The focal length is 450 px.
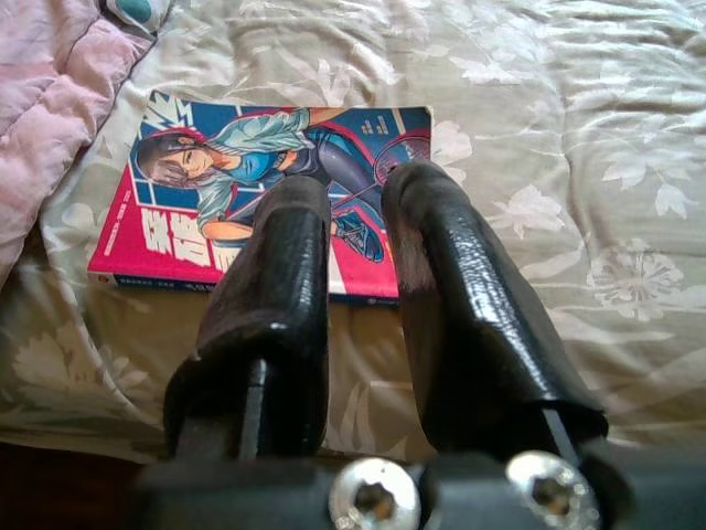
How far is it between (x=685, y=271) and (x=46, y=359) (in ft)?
1.37

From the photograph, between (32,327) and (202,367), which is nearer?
(202,367)

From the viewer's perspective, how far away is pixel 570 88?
374mm

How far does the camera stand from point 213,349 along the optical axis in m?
0.07

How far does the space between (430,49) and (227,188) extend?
0.23m

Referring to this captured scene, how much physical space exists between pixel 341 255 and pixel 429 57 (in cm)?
22.5

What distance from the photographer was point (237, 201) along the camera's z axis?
11.39 inches

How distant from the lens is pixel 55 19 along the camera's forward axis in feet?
1.11

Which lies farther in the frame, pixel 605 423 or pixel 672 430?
pixel 672 430

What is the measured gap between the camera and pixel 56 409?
0.28 meters

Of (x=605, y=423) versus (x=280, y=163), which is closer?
(x=605, y=423)

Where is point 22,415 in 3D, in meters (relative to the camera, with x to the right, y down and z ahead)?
(-0.222, 0.105, 0.298)

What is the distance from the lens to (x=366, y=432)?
275 mm

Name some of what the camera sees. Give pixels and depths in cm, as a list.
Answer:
- book [186,187]: 29.4 cm

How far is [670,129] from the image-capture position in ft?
1.15

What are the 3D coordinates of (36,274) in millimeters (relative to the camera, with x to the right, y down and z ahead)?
(-192, 8, 269)

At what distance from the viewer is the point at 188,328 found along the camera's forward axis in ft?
0.88

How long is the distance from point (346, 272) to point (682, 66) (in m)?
0.38
